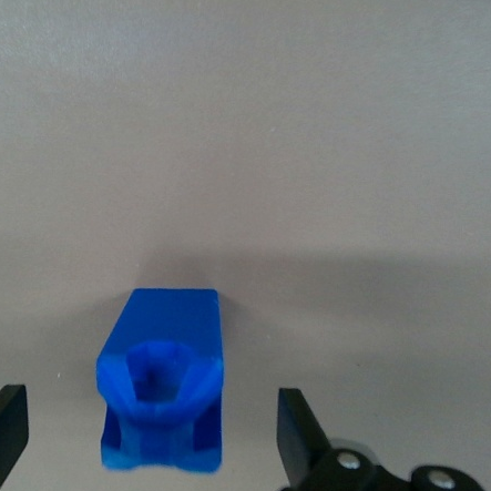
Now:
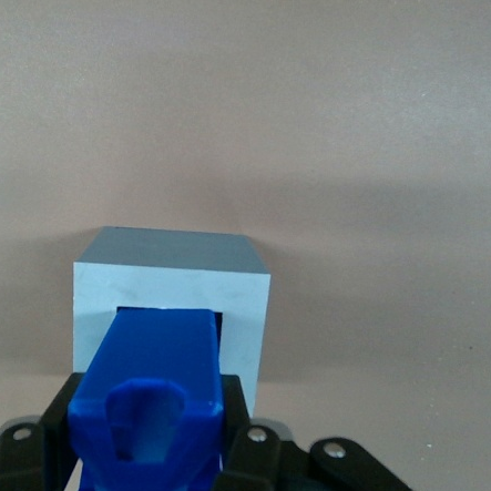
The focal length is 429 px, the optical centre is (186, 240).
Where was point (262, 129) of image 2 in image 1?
out of view
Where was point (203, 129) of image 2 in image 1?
out of view
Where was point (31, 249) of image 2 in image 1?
out of view
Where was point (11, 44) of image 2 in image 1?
out of view
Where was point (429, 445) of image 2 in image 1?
out of view
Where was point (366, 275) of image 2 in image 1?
out of view
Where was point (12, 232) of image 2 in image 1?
out of view
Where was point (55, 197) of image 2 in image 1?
out of view
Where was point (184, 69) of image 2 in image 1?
out of view
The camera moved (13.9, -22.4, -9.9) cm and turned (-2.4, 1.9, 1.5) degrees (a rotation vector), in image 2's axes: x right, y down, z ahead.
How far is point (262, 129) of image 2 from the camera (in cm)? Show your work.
Same point in image 1: out of view, so can't triangulate
Depth by eye: about 25.9 cm
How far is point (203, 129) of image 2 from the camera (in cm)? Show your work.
Same point in image 1: out of view, so can't triangulate
Depth by eye: about 25.8 cm
